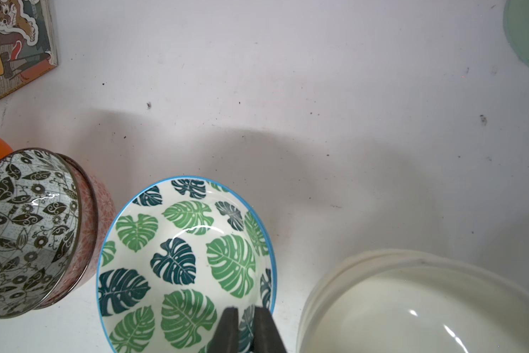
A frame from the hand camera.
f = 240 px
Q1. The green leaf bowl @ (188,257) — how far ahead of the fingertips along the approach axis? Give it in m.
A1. Around 0.089 metres.

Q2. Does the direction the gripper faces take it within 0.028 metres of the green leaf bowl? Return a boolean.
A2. False

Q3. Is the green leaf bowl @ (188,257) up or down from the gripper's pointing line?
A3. Down.

